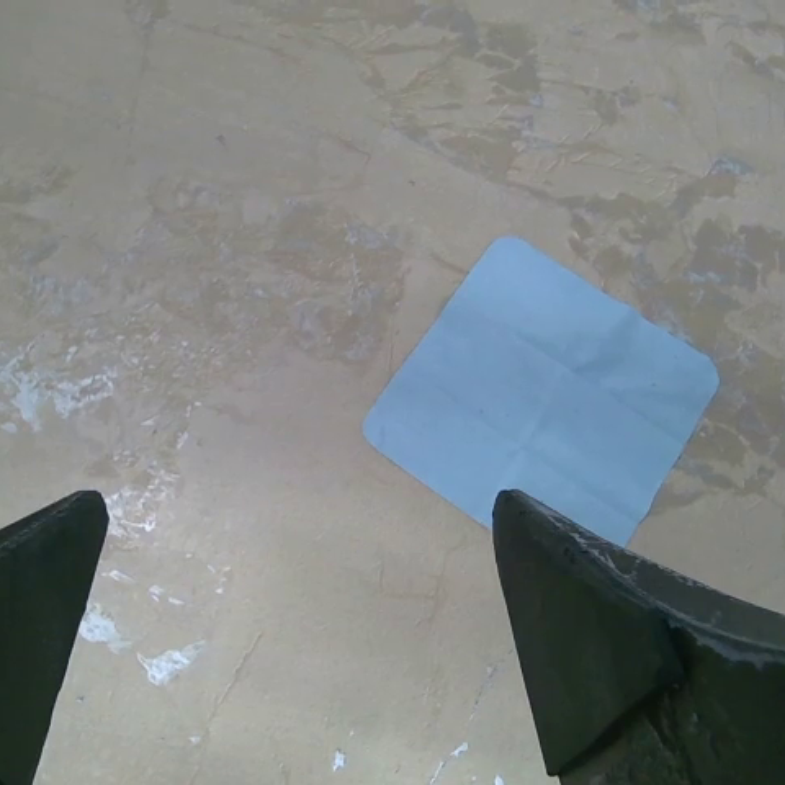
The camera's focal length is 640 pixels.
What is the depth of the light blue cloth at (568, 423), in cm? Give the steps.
Actual size: about 13.6 cm
Opposite edges: (427, 332), (660, 483)
Apparent size = sqrt((660 - 427)^2 + (483 - 332)^2) = 278 px
Depth = focal length * actual size / apparent size = 640 * 13.6 / 278 = 31.3 cm
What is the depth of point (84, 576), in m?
0.134
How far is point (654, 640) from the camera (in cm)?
7.7
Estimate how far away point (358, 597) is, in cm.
29.5
